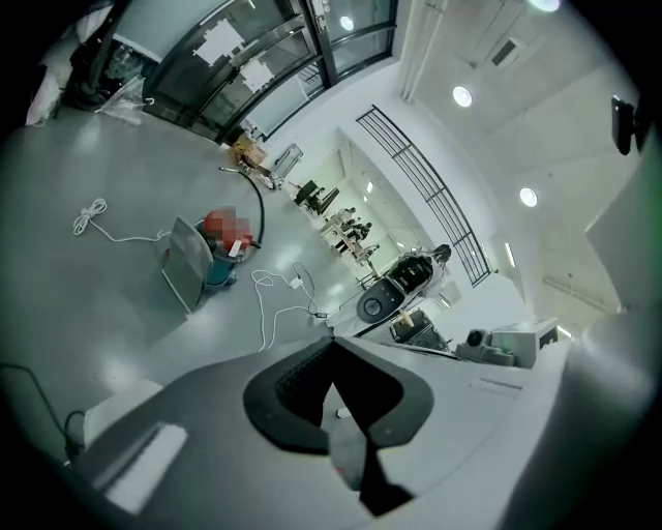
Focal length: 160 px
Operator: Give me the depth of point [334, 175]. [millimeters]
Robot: 6538 mm.
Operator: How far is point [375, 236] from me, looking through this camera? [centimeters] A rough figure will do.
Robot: 762 cm.
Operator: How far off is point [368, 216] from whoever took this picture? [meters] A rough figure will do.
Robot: 7.51 m.
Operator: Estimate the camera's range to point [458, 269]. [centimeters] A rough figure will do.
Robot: 398 cm.
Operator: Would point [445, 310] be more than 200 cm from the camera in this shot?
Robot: Yes.
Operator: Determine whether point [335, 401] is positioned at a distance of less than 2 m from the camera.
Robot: Yes.
